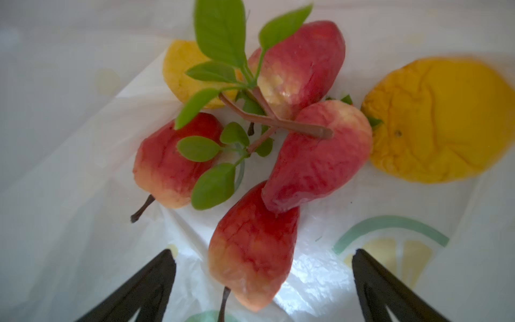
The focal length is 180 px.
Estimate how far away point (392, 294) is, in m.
0.066
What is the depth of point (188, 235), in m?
0.154
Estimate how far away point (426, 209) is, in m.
0.123
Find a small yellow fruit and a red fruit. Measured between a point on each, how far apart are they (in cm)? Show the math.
Small yellow fruit: at (442, 103), depth ≈ 9.1 cm
Red fruit: at (317, 164), depth ≈ 8.8 cm
Difference in the image plane ≈ 7.0 cm
Depth difference = 9.1 − 8.8 = 0.3 cm
Distance = √(difference in the image plane² + depth difference²) = √(7.0² + 0.3²) = 7.0 cm
